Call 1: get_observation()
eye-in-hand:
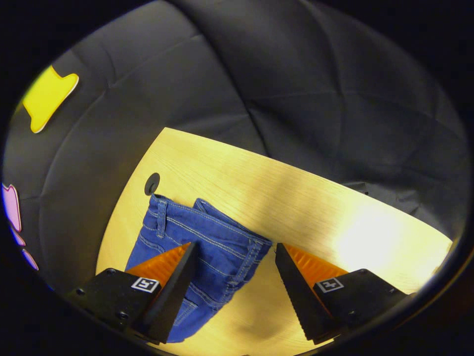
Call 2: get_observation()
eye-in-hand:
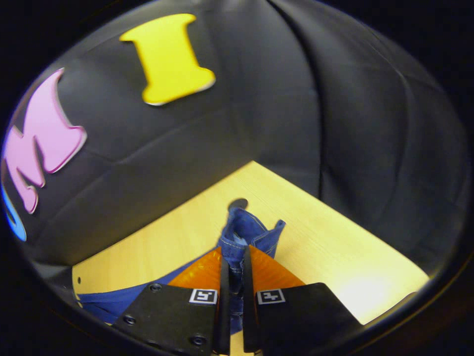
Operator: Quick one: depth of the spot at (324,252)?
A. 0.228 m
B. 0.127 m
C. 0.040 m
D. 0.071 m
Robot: A
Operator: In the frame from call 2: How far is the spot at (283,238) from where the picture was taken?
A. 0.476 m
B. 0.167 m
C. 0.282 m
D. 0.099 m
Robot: C
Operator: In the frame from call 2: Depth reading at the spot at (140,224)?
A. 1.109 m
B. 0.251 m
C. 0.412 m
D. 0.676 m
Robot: C
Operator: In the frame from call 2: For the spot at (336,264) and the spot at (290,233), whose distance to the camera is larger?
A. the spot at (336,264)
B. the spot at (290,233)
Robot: B
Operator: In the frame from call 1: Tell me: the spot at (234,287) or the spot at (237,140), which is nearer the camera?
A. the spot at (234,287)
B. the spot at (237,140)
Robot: A
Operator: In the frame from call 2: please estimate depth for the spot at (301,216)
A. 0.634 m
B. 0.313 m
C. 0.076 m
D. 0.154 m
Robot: B
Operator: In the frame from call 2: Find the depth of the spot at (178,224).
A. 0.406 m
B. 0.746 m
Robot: A
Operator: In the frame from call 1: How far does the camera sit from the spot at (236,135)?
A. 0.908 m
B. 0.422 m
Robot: B
